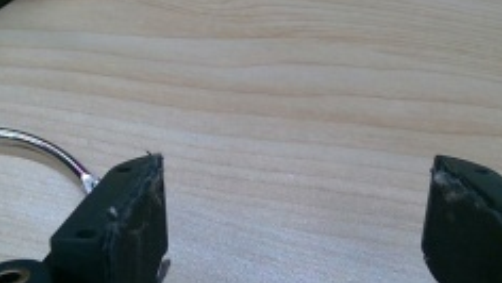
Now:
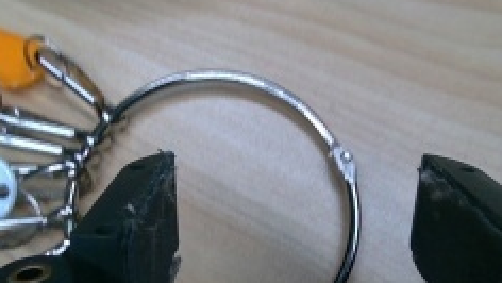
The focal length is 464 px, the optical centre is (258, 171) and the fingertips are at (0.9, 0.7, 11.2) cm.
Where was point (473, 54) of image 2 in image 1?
[228, 74]
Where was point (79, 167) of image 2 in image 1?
out of view
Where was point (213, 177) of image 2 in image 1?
out of view
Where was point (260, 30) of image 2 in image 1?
[11, 87]
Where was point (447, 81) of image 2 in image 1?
[206, 101]
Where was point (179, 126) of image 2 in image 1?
out of view
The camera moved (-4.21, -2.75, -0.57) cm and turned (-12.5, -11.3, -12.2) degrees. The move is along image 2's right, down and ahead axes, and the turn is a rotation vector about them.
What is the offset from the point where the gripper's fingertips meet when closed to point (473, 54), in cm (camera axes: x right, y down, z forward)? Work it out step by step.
In image 1: (228, 74)
Lens distortion: small
With the camera's turn undone = (228, 74) rotated by (12.5, 11.3, 12.2) degrees = (355, -34)
Shift in x = 355 − 473 = -118 px
Pixels from centre = 355 − 258 = 97 px
Depth = (focal length × move right − pixels from centre × move ahead) / shift = (464 × (-4.21) − 97 × (-0.57)) / (-118) = (-1953.44 − (-55.29)) / (-118) = -1898.15 / (-118) = 16.1 cm
Right of the camera = (x − centre x) × depth / focal length = (473 − 258) × 16.1 / 464 = 7.5 cm
Down from the camera = (y − centre y) × depth / focal length = (54 − 171) × 16.1 / 464 = -4.1 cm
From the fingertips = (right, down, depth) − fingertips = (7.5, -4.1, 16.1) − (0.9, 0.7, 11.2) = (6.6, -4.8, 4.9) cm
If I closed now, would that point be between the fingertips? no
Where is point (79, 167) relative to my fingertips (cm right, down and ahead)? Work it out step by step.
In image 1: out of view, so can't triangulate
Depth ≈ 13.6 cm
Right of the camera = (x − centre x) × depth / focal length = (79 − 258) × 13.6 / 464 = -5.2 cm
Down from the camera = (y − centre y) × depth / focal length = (167 − 171) × 13.6 / 464 = -0.1 cm
From the fingertips = (right, down, depth) − fingertips = (-5.2, -0.1, 13.6) − (0.9, 0.7, 11.2) = (-6.1, -0.8, 2.4) cm
If I closed now, would that point be between the fingertips? no
